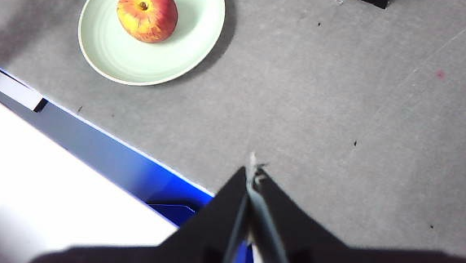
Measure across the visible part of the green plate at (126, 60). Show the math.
Actual span ≈ 19.3 cm
Edges: (79, 20), (223, 20)
Span in the image = 223 - 79 = 144 px
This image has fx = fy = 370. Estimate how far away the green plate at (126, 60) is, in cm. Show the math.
Depth = focal length * actual span / span in the image = 370 * 19.3 / 144 = 49.6 cm
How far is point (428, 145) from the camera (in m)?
0.41
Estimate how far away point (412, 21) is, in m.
0.47
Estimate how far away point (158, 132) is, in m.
0.45
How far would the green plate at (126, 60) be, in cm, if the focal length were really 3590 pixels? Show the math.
Depth = focal length * actual span / span in the image = 3590 * 19.3 / 144 = 481.2 cm
